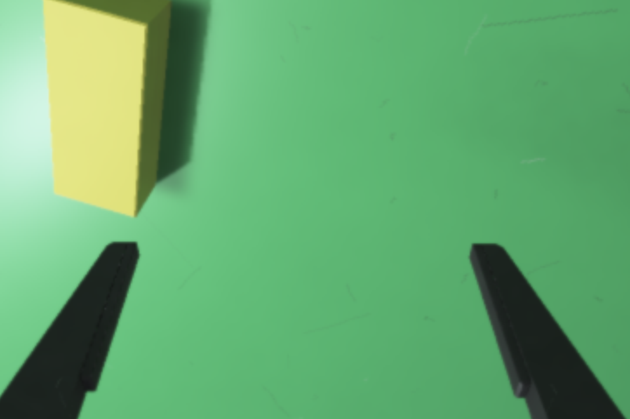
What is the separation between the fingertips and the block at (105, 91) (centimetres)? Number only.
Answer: 12.4
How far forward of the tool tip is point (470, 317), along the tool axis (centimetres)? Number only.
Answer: 9.4
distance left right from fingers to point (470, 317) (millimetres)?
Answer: right 89
